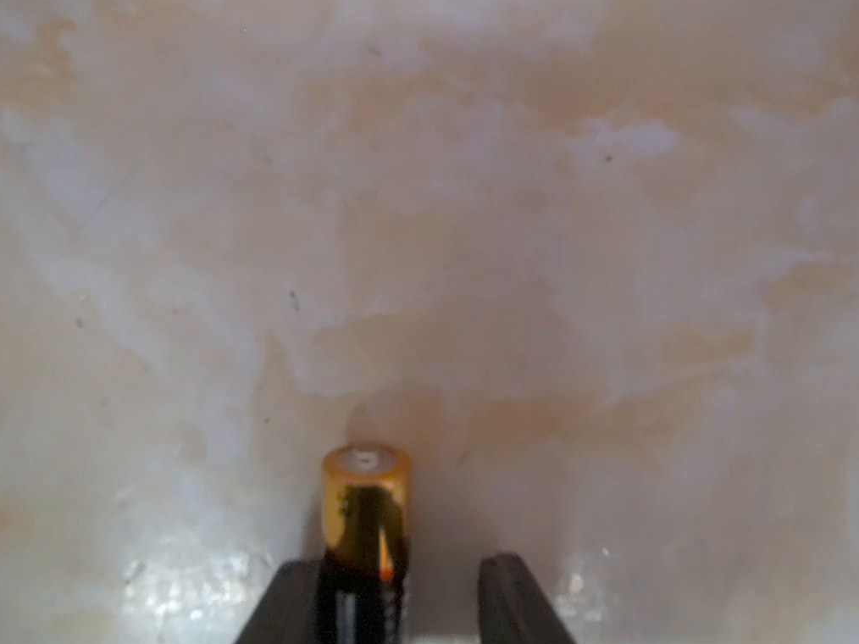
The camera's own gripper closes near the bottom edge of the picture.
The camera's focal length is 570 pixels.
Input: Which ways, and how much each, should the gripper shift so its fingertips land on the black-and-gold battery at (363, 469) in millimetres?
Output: left by 5 mm; up by 25 mm; forward by 4 mm
